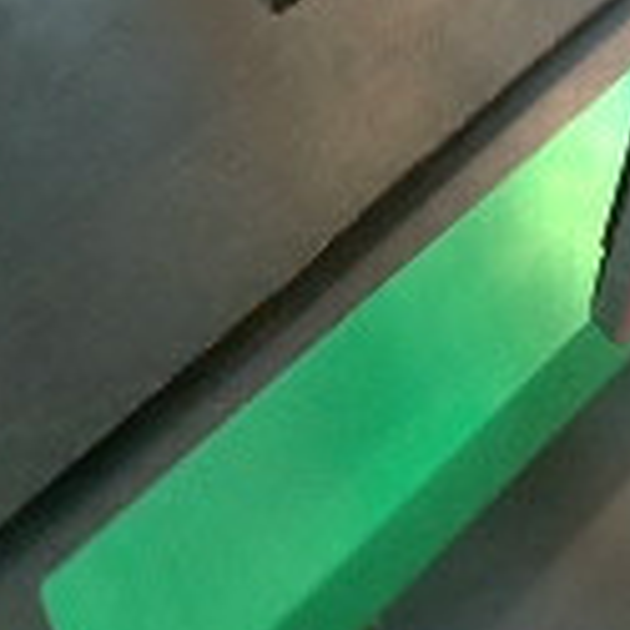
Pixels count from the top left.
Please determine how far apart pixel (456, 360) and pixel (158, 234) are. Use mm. 89 mm
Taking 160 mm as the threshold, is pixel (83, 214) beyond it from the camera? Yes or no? yes
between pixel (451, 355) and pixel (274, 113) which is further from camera pixel (274, 113)
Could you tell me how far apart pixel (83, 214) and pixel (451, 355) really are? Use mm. 103 mm
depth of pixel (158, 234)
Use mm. 222 mm
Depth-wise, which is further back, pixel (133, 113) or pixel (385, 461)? pixel (133, 113)
